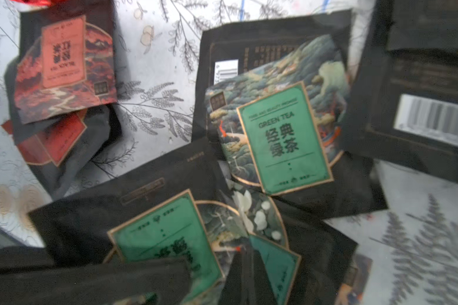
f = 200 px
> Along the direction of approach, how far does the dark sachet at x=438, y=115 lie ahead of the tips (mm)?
Projected onto the approach axis, the distance from the fingertips to the dark sachet at x=438, y=115 comes to 22 mm.
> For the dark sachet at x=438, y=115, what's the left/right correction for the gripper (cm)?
The TCP must translate sideways to align with the dark sachet at x=438, y=115, by 8.4 cm right.
